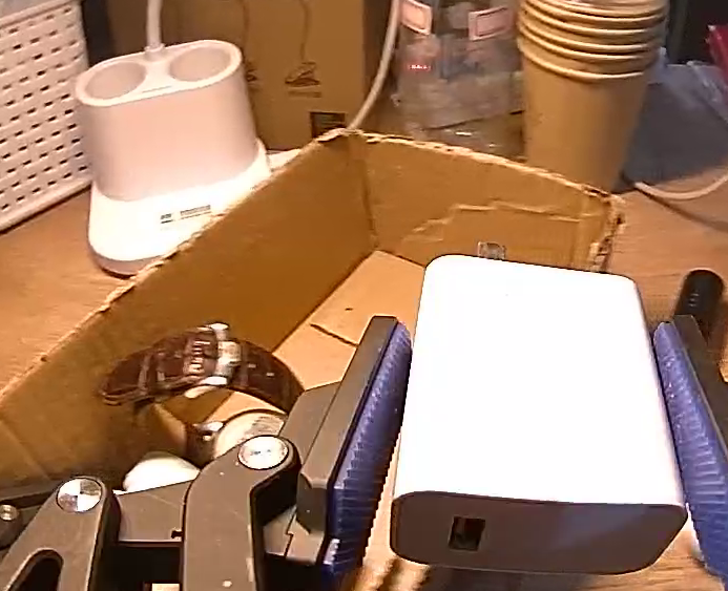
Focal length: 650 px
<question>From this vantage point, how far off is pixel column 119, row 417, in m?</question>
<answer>0.21</answer>
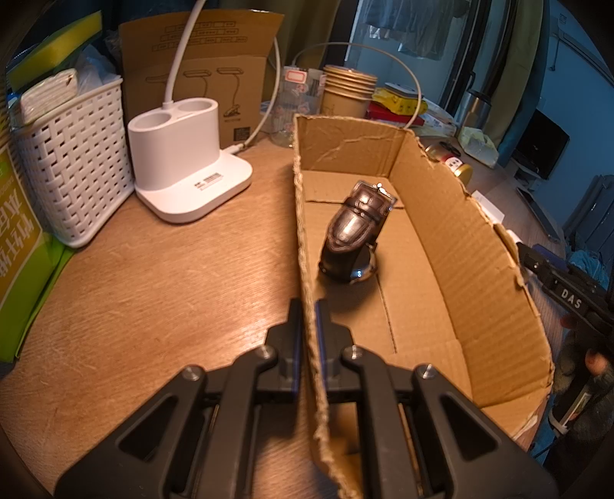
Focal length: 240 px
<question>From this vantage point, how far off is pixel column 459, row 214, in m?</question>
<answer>0.15</answer>
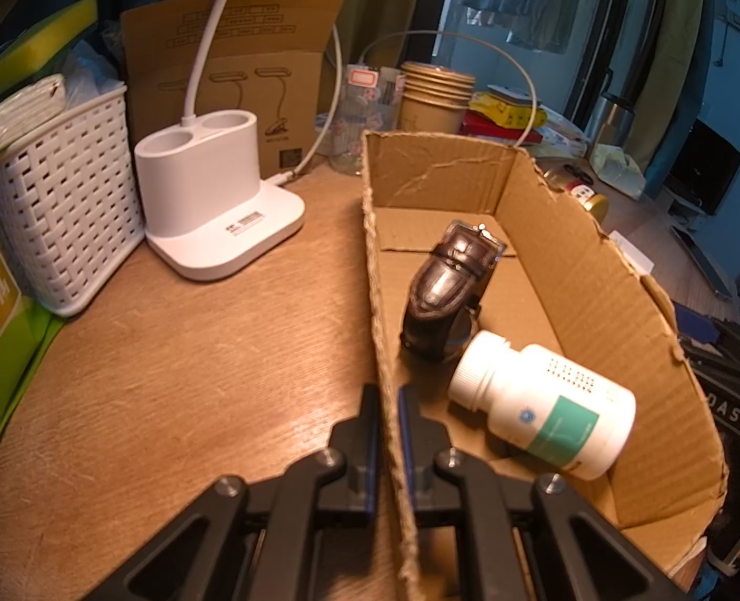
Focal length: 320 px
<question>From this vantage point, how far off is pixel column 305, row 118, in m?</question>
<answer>0.24</answer>
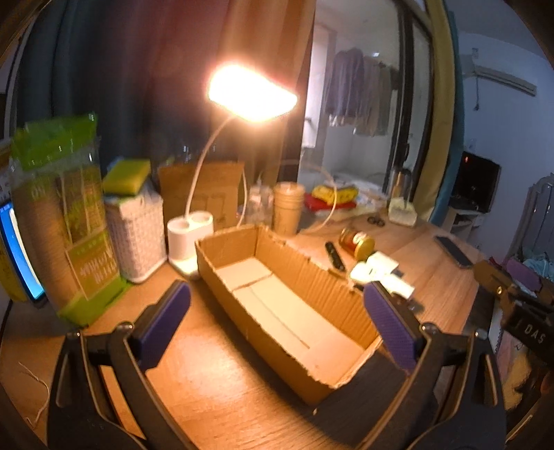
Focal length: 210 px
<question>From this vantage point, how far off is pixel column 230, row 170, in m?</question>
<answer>0.38</answer>
